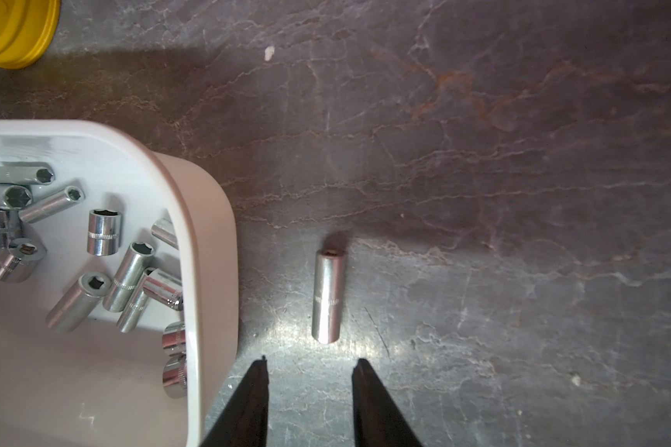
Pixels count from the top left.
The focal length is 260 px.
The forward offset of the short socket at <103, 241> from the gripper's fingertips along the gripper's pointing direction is 89 mm.
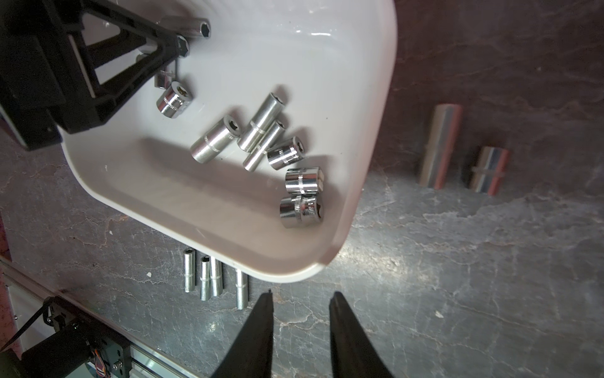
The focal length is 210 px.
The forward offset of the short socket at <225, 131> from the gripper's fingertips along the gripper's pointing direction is 121 mm.
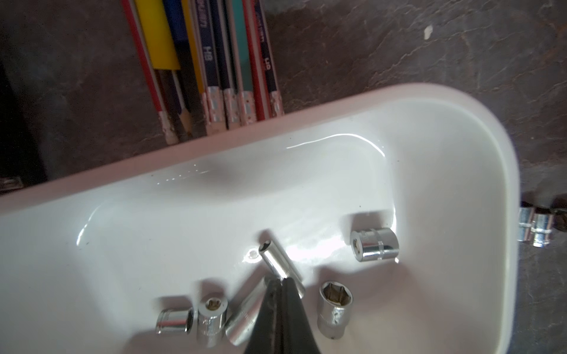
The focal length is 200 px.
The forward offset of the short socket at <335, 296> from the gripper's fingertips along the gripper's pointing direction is 33 mm.
